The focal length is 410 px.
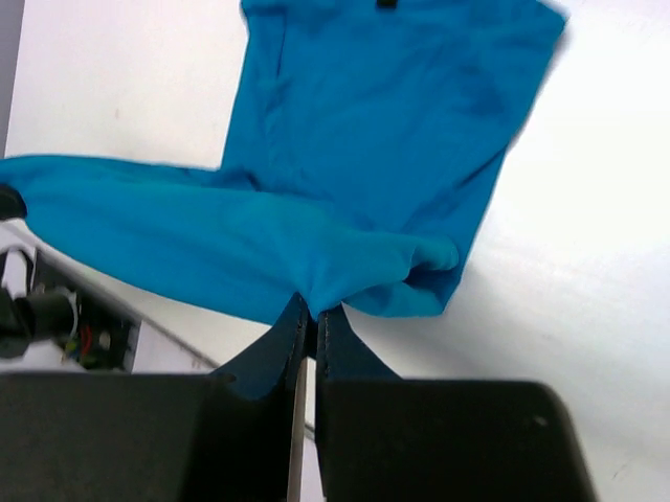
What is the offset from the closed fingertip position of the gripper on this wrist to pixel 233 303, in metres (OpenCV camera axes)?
(-0.035, 0.002, 0.017)

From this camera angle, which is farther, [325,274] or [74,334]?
[74,334]

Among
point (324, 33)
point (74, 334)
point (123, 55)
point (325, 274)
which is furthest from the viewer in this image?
point (74, 334)

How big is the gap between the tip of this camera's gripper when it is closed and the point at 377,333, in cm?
18.9

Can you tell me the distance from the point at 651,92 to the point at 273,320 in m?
0.255

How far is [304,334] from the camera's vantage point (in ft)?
0.346

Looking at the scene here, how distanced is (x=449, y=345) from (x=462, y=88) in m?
0.185

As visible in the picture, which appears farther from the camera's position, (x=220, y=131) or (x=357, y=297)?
(x=220, y=131)

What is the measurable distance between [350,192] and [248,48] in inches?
6.78

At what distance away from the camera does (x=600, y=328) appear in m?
0.255

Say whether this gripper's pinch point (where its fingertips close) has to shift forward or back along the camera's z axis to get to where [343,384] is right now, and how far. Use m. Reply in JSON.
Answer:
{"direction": "back", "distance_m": 0.115}

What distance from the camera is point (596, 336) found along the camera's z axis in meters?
0.256

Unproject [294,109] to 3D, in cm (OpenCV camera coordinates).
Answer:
(-3.5, -12.8, 35.4)

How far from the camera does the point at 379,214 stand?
1.049 ft

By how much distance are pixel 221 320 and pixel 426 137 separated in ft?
0.848

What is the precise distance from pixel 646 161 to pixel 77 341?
60.4 cm

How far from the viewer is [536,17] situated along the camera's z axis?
262 mm

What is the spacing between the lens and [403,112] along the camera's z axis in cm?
30.8

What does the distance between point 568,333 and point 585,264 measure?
0.150ft

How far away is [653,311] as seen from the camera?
0.242 m

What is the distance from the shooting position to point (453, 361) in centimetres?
30.0

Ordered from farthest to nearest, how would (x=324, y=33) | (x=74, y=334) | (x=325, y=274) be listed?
1. (x=74, y=334)
2. (x=324, y=33)
3. (x=325, y=274)

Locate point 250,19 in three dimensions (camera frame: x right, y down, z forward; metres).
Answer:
(-0.077, -0.217, 0.370)

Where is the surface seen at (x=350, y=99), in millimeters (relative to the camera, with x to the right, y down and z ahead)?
(12, -126, 328)

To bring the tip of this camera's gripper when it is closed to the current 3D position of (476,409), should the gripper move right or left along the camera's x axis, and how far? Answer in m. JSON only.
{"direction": "right", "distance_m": 0.017}

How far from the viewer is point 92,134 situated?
19.58 inches

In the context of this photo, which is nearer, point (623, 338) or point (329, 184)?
point (623, 338)
